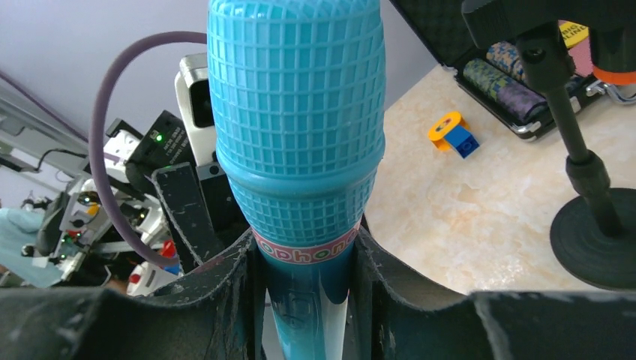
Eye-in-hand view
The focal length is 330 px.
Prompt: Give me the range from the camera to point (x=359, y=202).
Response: About 90 millimeters.

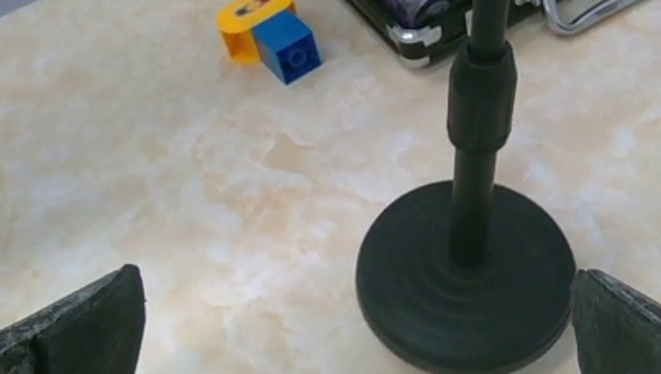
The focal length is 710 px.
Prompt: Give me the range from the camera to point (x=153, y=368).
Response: About 395 millimeters.

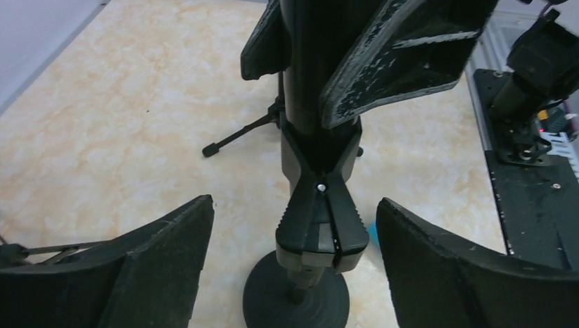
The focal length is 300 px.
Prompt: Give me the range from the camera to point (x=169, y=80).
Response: About 498 millimeters.

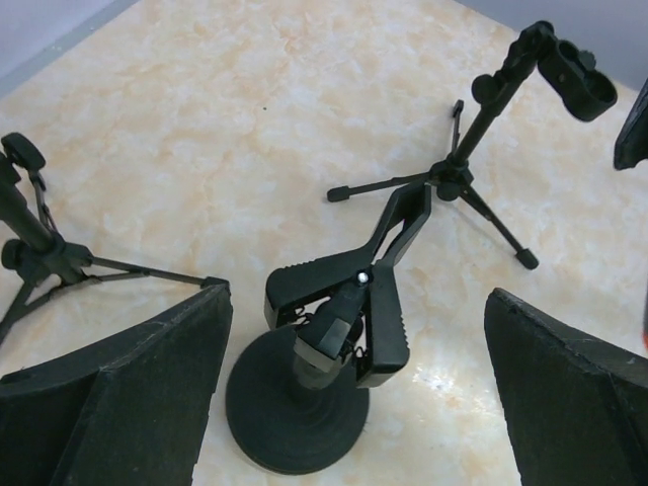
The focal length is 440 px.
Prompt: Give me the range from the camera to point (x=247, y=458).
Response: About 319 millimeters.

